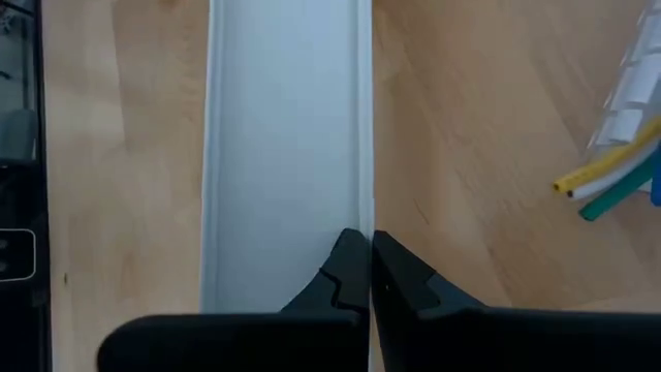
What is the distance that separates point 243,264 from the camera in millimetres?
113

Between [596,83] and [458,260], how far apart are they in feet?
0.29

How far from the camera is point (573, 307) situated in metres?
0.12

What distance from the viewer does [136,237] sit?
23.8 cm

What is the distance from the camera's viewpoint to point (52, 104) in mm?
327

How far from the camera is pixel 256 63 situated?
0.12m

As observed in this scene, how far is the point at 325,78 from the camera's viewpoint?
0.12 metres

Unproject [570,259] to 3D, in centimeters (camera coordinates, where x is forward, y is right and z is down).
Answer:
(12.5, 9.0, 2.7)

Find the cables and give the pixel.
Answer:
(610, 178)

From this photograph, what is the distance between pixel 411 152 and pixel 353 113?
0.168 ft

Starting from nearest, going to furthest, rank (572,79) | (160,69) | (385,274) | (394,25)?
(385,274) → (572,79) → (394,25) → (160,69)

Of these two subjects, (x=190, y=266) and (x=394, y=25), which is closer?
(x=394, y=25)

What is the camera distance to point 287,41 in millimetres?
123

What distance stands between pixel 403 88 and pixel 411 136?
0.03m

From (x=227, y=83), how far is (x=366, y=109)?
51 mm

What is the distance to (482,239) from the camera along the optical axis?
0.14 metres

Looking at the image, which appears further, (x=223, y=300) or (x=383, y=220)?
(x=383, y=220)

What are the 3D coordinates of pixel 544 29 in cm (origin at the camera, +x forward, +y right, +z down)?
(14.0, 8.9, -6.6)
